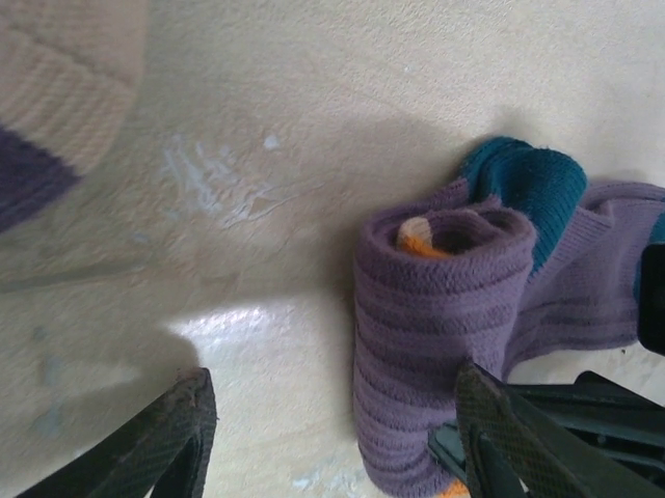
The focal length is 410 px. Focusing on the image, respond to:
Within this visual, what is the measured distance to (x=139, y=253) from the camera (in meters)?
0.083

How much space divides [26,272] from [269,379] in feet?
0.208

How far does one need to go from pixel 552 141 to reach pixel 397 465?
128 millimetres

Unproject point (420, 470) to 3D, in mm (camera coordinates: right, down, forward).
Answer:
(28, 69, 123)

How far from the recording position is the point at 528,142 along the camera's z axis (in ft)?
0.473

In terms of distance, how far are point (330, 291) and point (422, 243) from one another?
3.0 centimetres

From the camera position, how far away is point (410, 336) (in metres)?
0.097

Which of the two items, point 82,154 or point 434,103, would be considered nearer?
point 82,154

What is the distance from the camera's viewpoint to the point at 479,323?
0.095 m

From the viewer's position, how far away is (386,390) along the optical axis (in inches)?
4.24

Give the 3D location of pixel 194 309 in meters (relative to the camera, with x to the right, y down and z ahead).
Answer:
(-0.031, 0.015, 0.093)

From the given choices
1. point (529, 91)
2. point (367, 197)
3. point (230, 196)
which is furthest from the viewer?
point (529, 91)

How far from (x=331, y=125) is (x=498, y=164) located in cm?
5.6

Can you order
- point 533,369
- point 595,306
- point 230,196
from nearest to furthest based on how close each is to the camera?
point 230,196 < point 595,306 < point 533,369

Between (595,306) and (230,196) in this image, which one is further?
(595,306)

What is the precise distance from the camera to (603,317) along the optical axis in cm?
17.4

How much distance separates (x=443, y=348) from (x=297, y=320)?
0.127 feet

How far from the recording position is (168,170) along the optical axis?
0.266 ft

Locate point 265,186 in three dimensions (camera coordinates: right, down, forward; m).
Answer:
(-0.014, -0.014, 0.094)

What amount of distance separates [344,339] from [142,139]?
0.078 m

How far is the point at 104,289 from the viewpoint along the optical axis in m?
0.081

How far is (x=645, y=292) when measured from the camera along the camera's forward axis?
155 mm

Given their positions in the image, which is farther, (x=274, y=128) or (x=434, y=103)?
(x=434, y=103)
